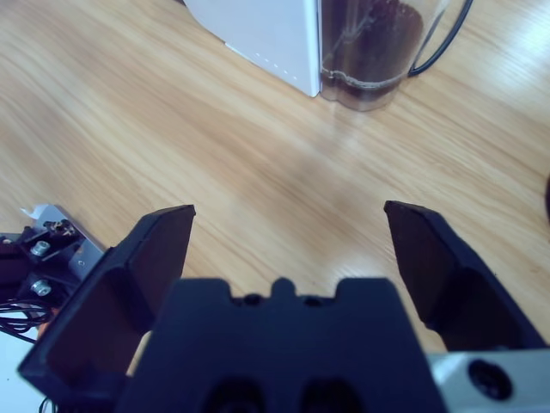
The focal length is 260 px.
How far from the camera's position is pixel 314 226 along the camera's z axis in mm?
254

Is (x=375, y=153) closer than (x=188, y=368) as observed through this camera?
No

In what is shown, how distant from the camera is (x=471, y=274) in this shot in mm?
72

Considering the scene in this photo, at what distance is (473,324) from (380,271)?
0.175m

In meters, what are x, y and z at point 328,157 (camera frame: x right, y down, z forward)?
(0.047, -0.062, 0.258)

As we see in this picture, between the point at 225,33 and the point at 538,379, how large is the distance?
331 millimetres

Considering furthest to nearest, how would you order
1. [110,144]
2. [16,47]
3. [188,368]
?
1. [16,47]
2. [110,144]
3. [188,368]

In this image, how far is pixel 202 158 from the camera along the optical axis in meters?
0.279

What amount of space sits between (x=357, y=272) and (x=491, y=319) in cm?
18.2

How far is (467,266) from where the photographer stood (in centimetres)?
7.2

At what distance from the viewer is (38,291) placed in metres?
0.251

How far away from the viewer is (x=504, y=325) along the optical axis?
0.061 m

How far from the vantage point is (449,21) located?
0.248 meters

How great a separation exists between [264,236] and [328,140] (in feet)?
0.384

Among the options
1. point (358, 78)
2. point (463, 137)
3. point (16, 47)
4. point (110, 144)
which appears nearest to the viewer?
point (358, 78)

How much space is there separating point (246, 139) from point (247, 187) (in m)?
0.051

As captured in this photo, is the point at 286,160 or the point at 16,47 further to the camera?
the point at 16,47

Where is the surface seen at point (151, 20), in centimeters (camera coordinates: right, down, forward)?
(-15.8, -24.1, 30.5)

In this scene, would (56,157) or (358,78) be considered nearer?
(358,78)

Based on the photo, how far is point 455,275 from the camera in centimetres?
7.4

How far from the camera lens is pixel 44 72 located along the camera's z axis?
32.6 cm

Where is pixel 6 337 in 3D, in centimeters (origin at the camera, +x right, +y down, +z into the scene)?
(-34.5, 14.9, 30.2)

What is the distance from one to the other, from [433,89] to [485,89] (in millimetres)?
48
